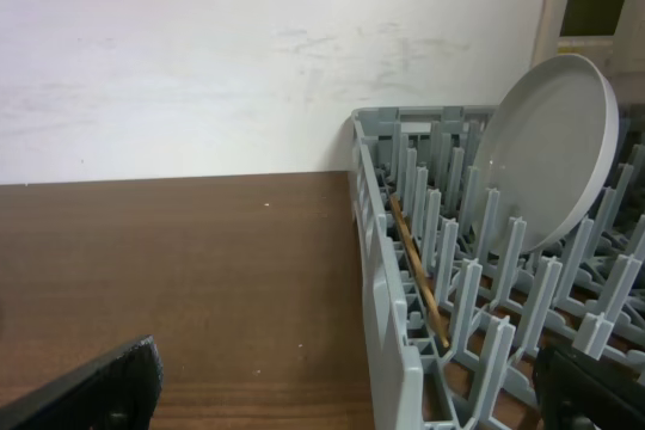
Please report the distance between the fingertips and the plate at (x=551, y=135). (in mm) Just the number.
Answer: 340
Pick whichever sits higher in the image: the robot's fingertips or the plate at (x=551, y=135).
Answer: the plate at (x=551, y=135)
